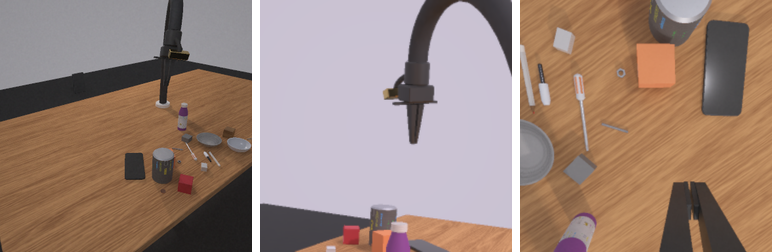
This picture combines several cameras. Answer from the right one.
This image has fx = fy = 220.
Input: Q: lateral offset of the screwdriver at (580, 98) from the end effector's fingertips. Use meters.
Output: Looks like 0.154 m left.
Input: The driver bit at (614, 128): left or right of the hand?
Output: I'm going with left.
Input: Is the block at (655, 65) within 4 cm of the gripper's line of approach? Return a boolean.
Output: false
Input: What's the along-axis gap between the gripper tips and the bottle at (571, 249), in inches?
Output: Close to 5.0 in.
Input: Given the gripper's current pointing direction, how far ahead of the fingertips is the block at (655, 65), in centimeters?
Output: About 24.8 cm along the axis.
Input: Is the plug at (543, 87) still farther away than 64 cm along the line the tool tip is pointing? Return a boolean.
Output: false
